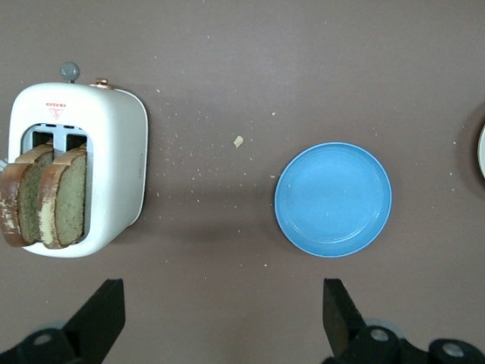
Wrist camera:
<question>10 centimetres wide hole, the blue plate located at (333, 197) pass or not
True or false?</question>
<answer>False.</answer>
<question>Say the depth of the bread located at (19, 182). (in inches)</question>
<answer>13.9 inches.</answer>
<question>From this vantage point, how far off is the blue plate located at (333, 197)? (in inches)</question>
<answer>23.0 inches.</answer>
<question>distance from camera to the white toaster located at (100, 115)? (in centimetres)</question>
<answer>40.7 centimetres.</answer>
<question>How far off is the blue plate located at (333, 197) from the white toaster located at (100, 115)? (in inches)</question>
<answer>15.4 inches.</answer>
